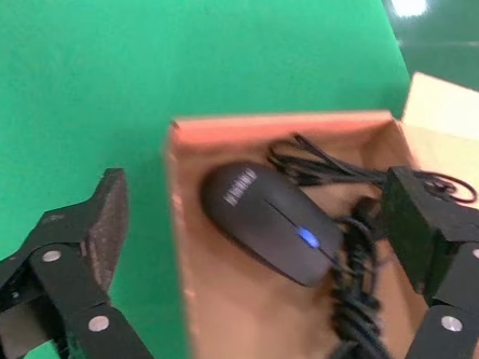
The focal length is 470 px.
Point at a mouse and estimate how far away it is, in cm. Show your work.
Position in the image: (270, 219)
Opposite edges: (211, 173), (333, 265)
Size in pixels = sqrt((333 - 211)^2 + (265 - 173)^2) = 153 px
Actual size: about 10.7 cm
Depth = focal length * actual size / size in pixels = 470 * 10.7 / 153 = 32.9 cm
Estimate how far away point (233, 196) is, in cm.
32.5
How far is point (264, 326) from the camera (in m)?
0.321
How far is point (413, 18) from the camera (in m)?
0.517
